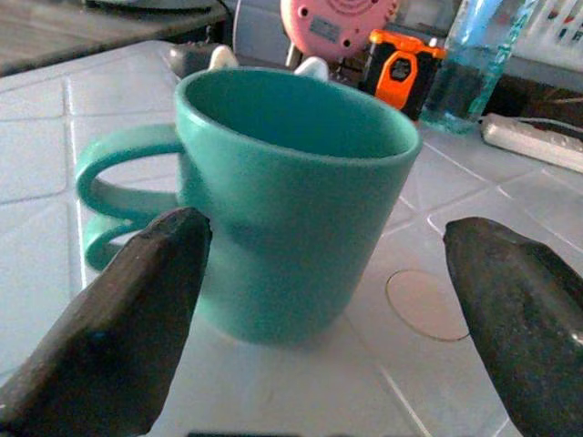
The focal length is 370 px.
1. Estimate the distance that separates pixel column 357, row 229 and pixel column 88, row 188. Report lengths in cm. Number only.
8.2
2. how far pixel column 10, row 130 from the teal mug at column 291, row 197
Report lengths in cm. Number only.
23.7
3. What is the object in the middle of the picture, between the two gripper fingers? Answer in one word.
Mug
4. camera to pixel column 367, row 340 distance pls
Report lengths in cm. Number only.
15.8
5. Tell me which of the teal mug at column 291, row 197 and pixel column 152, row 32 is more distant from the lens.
pixel column 152, row 32
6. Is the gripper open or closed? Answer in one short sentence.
The gripper is open.
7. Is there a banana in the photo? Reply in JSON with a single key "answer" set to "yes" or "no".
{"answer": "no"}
